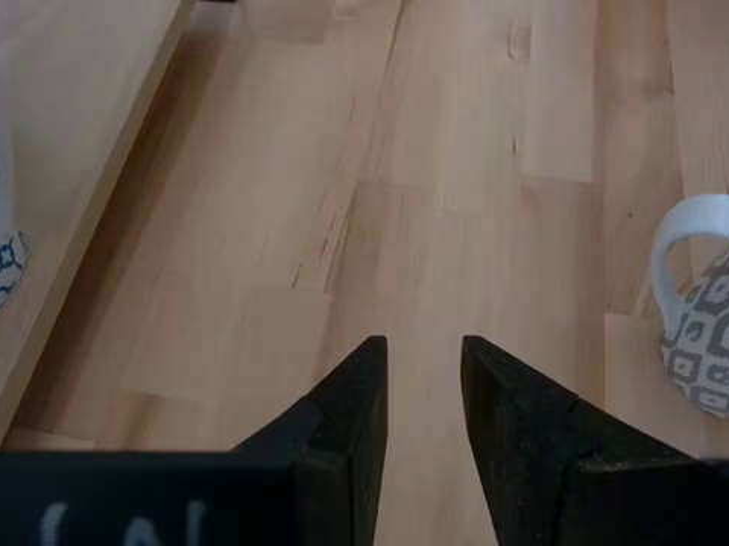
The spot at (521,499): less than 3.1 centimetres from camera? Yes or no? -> no
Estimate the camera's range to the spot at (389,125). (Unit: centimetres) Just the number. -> 29.9
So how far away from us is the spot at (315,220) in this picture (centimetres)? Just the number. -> 27.3
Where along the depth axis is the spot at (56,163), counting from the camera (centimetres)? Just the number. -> 24.2
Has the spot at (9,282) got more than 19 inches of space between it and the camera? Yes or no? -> no
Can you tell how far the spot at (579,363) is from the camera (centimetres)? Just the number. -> 23.3
